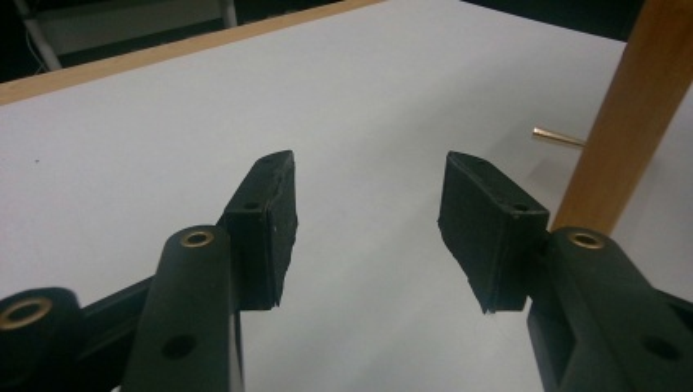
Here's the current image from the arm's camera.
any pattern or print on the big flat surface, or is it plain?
It looks plain white, with just a tiny dark speck toward the left.

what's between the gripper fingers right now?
nothing, they're open and empty

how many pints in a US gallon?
8 pints

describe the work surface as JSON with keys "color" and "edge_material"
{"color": "white", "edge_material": "wood"}

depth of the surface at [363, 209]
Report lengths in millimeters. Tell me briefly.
209 mm.

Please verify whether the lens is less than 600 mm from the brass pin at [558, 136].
Yes.

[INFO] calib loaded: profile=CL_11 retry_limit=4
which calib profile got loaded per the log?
The loaded profile is CL_11.

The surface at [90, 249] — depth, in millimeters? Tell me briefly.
It's roughly 180 mm from the lens.

